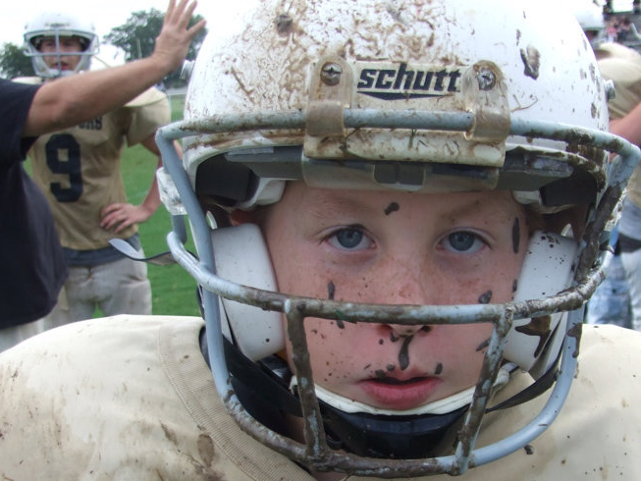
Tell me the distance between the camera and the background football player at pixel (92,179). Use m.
Around 4.30 meters.
